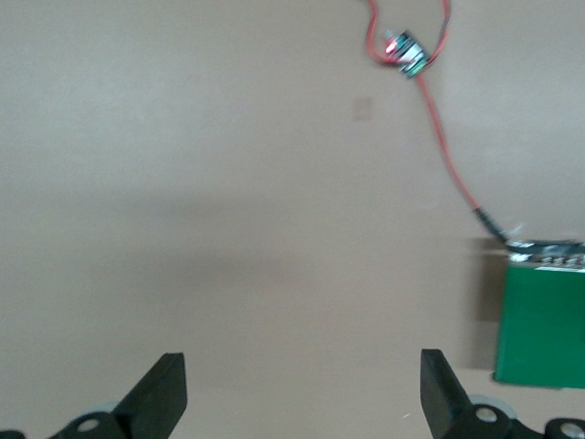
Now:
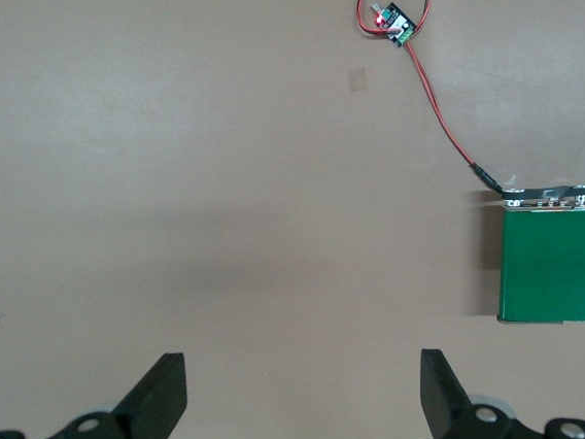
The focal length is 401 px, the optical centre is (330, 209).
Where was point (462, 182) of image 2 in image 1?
[465, 227]
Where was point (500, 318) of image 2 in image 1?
[494, 378]
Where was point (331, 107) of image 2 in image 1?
[331, 135]
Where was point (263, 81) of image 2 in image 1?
[260, 101]
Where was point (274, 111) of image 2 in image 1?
[270, 134]
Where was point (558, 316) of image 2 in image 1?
[559, 382]
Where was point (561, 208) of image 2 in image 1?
[570, 267]
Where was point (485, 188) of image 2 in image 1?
[488, 235]
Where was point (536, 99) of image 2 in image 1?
[549, 146]
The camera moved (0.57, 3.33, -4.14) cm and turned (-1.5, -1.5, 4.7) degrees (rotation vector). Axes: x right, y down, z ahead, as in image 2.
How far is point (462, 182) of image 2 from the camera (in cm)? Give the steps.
In image 1: (465, 227)
Lens distortion: small
Without the rotation = (465, 227) rotated by (1.5, 1.5, -4.7) degrees = (477, 205)
Shift in y = 205 - 182 = 23 px
Pixels from centre = 205 - 209 = -4 px
Depth = (focal length * move down - pixels from centre * move ahead) / shift = (401 * 3.33 - (-4) * (-4.14)) / 23 = (1335.33 - 16.56) / 23 = 1318.77 / 23 = 57.3 cm
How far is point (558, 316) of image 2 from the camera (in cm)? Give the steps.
In image 1: (559, 382)
Lens distortion: small
Without the rotation = (559, 382) rotated by (1.5, 1.5, -4.7) degrees = (584, 353)
Shift in y = 353 - 316 = 37 px
Pixels from centre = 353 - 209 = 144 px
Depth = (focal length * move down - pixels from centre * move ahead) / shift = (401 * 3.33 - 144 * (-4.14)) / 37 = (1335.33 - (-596.16)) / 37 = 1931.49 / 37 = 52.2 cm
